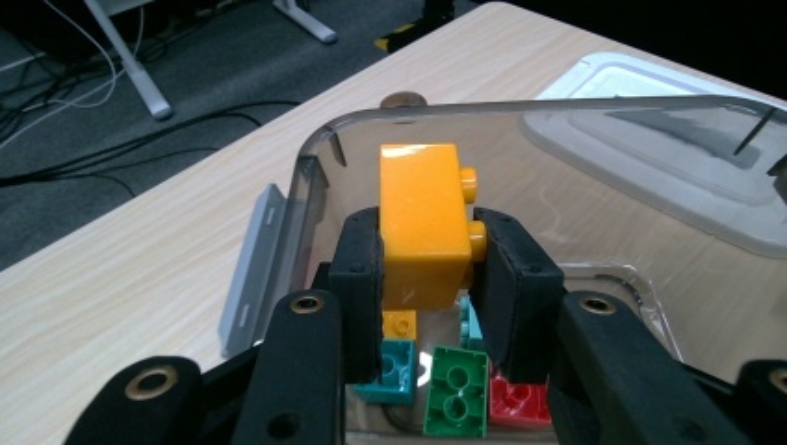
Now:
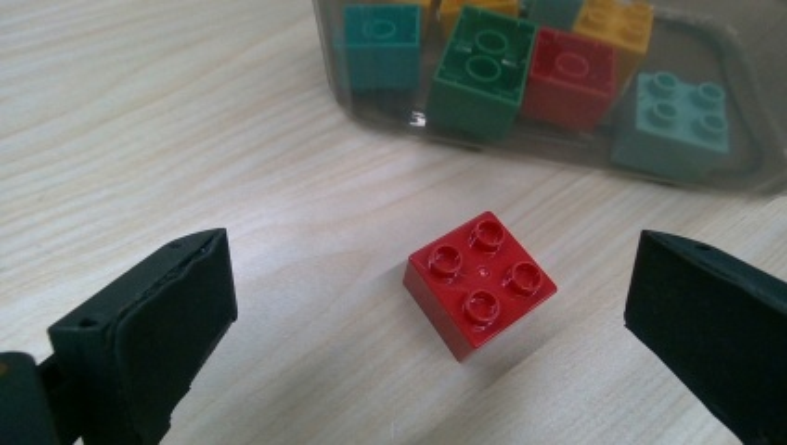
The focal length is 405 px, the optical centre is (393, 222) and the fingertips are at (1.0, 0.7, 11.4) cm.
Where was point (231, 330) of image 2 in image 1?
out of view
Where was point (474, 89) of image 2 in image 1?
[452, 437]
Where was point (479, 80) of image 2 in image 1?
[455, 421]
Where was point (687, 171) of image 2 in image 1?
out of view
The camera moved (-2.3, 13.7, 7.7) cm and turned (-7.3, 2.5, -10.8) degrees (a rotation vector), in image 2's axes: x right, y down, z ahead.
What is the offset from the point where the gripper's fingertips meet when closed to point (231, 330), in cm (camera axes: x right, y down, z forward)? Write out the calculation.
Match in image 1: out of view, so can't triangulate
Depth ≈ 12.3 cm
Right of the camera = (x - centre x) * depth / focal length = (231 - 393) * 12.3 / 405 = -4.9 cm
Down from the camera = (y - centre y) * depth / focal length = (330 - 222) * 12.3 / 405 = 3.3 cm
From the fingertips = (right, down, depth) - fingertips = (-4.9, 3.3, 12.3) - (1.0, 0.7, 11.4) = (-5.9, 2.6, 0.9) cm
Between the fingers? no
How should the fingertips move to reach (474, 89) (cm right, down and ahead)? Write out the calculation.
Match in image 1: (452, 437)
Lens distortion: small
Without the rotation = (452, 437) rotated by (7.3, -2.5, 10.8) degrees = (397, 379)
Parallax in y = 379 - 89 = 290 px
Pixels from centre = 379 - 222 = 157 px
Depth = (focal length * move down - pixels from centre * move ahead) / parallax = (405 * 13.7 - 157 * 7.7) / 290 = (5548.5 - 1208.9) / 290 = 4339.6 / 290 = 15.0 cm
Right of the camera = (x - centre x) * depth / focal length = (474 - 393) * 15.0 / 405 = 3.0 cm
Down from the camera = (y - centre y) * depth / focal length = (89 - 222) * 15.0 / 405 = -4.9 cm
From the fingertips = (right, down, depth) - fingertips = (3.0, -4.9, 15.0) - (1.0, 0.7, 11.4) = (2.0, -5.6, 3.6) cm
Between the fingers? no
